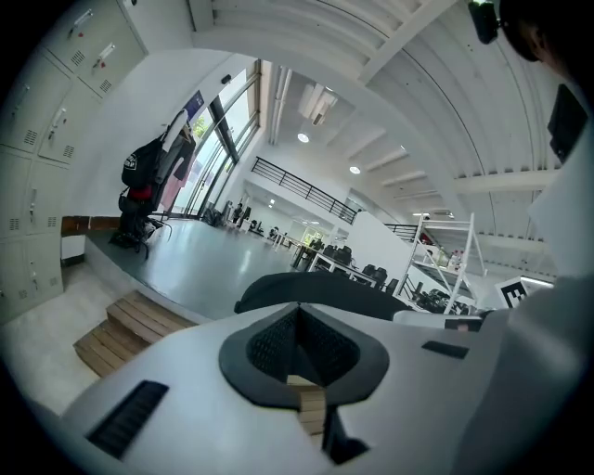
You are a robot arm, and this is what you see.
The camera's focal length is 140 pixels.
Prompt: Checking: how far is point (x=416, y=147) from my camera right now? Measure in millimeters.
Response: 4002 millimeters

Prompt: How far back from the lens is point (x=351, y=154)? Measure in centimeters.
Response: 646.8 centimeters

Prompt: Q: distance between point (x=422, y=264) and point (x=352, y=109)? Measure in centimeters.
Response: 568.7 centimeters

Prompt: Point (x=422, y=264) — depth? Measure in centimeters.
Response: 116.0 centimeters

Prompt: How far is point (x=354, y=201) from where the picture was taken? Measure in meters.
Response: 7.633 meters

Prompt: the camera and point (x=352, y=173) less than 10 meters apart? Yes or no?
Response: yes

